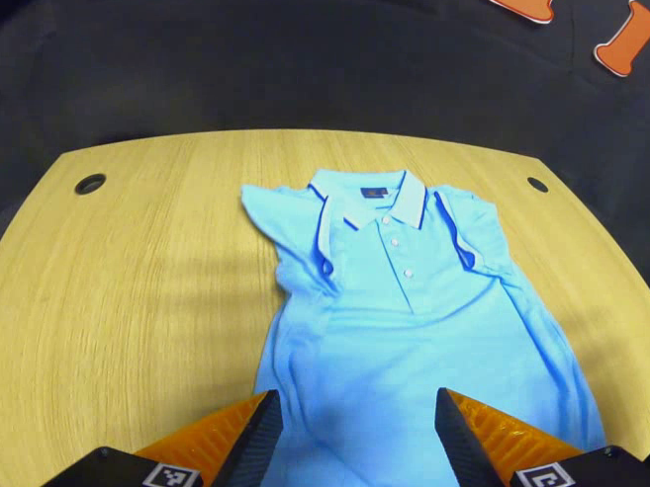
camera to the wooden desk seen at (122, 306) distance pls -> 267 millimetres
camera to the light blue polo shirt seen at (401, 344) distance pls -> 271 millimetres
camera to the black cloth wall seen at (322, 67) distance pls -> 427 millimetres
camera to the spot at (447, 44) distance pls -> 386 millimetres
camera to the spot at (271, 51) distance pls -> 389 millimetres
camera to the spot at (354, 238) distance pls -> 367 millimetres
